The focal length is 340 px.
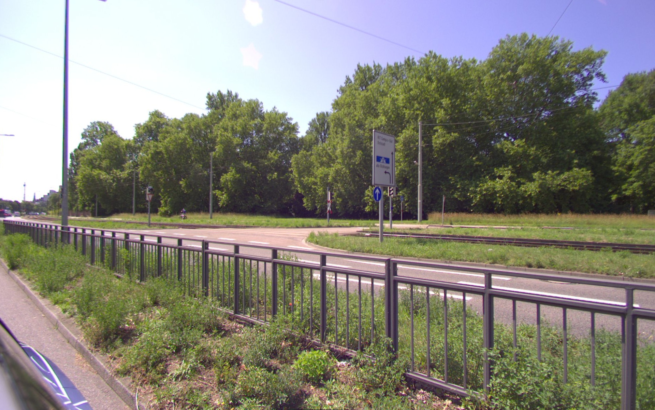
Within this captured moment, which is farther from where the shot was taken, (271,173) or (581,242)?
(271,173)

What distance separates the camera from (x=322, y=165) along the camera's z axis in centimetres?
5680

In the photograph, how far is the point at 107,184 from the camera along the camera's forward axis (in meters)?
78.9

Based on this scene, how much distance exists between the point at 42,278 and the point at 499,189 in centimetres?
3885

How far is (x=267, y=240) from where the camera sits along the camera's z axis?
1833 cm

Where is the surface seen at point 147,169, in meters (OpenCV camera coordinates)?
(-34.07, -6.48, 66.20)

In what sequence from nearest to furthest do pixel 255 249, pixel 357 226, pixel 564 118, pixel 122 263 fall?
pixel 122 263 < pixel 255 249 < pixel 357 226 < pixel 564 118

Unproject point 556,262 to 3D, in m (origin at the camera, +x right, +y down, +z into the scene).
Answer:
(6.17, 1.49, 8.96)

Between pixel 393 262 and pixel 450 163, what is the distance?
116ft

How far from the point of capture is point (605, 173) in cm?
3955

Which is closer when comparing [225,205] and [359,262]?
[359,262]

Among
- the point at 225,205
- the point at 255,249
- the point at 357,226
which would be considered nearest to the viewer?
the point at 255,249

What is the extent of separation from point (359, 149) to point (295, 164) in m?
10.8

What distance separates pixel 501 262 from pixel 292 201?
64906 millimetres

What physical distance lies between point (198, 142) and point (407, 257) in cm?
7387

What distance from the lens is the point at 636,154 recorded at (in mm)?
47100

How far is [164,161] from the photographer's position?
66.7m

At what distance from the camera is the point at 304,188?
54.0 metres

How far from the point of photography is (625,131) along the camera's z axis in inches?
2199

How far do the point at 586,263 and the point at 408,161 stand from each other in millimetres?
33859

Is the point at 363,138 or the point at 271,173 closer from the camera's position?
the point at 363,138

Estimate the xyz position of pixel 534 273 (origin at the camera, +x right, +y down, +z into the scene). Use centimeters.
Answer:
(548, 176, 880)

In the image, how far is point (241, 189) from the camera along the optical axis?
61.6 metres
